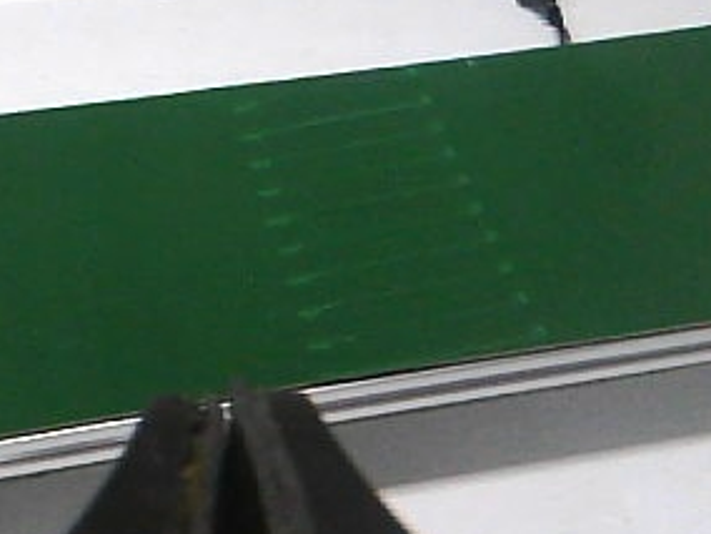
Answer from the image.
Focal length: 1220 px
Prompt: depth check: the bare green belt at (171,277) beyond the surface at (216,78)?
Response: No

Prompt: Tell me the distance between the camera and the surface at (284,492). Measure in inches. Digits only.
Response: 3.8

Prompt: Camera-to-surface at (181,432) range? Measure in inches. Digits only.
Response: 4.3

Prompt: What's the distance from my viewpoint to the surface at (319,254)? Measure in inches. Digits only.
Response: 17.3

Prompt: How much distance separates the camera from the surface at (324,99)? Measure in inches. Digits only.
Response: 19.3

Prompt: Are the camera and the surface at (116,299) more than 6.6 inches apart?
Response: Yes

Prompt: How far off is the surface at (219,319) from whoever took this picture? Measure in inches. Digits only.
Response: 16.4

